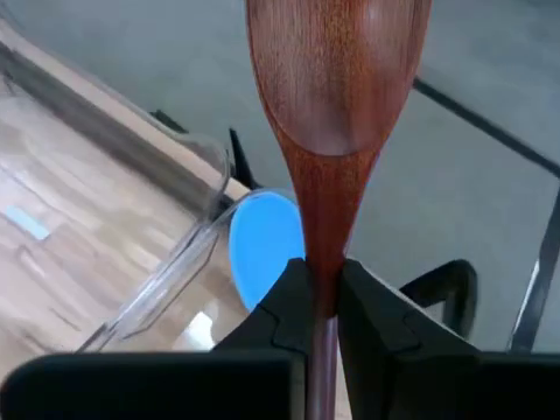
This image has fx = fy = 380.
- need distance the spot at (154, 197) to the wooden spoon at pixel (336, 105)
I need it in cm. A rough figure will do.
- 27 cm
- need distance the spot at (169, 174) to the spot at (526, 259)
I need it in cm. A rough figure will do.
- 149 cm
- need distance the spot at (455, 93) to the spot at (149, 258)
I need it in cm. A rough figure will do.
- 177 cm
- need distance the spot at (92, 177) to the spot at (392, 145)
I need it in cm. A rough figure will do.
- 137 cm
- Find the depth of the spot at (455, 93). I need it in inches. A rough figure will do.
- 67 in
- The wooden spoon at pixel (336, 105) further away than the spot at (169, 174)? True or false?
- false
